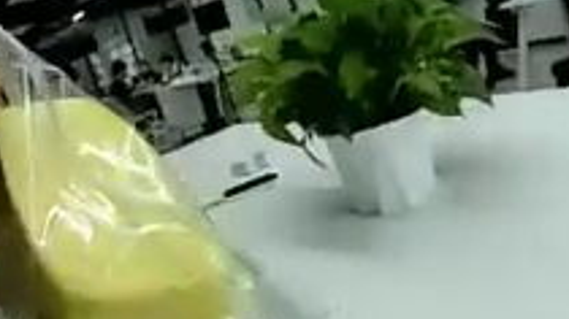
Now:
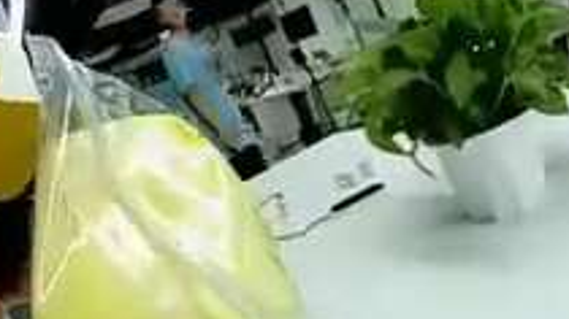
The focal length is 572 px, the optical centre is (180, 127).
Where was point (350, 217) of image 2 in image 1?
[241, 203]
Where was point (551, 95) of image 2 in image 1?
[445, 98]
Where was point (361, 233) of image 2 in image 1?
[251, 218]
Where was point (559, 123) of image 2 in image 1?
[452, 125]
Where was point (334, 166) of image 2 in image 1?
[231, 155]
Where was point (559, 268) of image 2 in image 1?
[439, 260]
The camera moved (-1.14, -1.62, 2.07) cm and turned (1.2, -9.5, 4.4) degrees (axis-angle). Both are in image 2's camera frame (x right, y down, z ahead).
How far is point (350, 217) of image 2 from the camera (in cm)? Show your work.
Same point in image 1: (241, 203)
Lens distortion: too large to triangulate
Depth by eye ≈ 100.8 cm
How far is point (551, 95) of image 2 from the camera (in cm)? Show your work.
Same point in image 1: (445, 98)
Lens distortion: too large to triangulate
Depth by eye ≈ 59.1 cm
